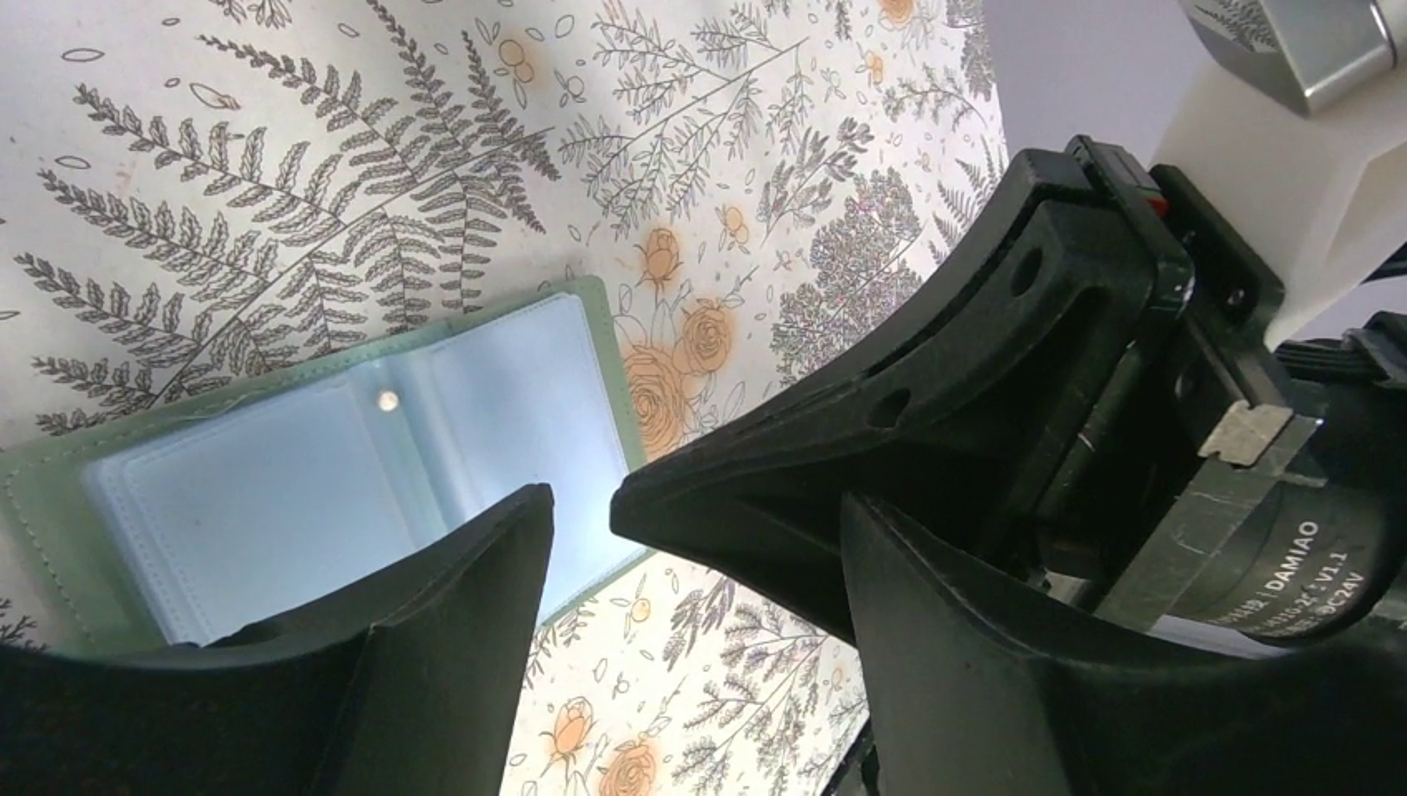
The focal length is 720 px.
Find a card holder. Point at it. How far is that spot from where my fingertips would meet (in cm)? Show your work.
Where the fingertips would meet: at (696, 495), depth ≈ 14.9 cm
Card holder: at (271, 501), depth ≈ 17.6 cm
Ahead = object depth - fingertip depth = 17.6 - 14.9 = 2.7 cm
Right of the fingertips ≈ -10.6 cm
Down from the fingertips ≈ 0.5 cm
Total distance = √(ahead² + right² + down²) = √(2.7² + (-10.6)² + 0.5²) = 10.9 cm
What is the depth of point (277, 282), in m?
0.18
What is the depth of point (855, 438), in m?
0.13
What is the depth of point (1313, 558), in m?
0.11
